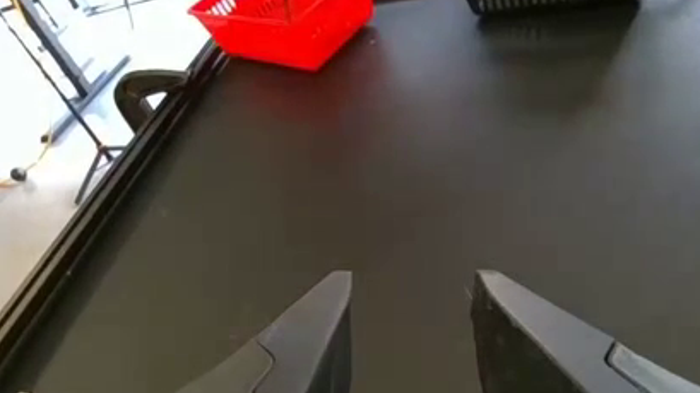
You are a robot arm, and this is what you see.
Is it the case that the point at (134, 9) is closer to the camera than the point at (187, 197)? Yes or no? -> No
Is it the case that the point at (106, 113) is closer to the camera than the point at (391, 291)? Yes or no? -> No
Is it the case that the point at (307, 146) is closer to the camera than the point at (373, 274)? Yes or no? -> No
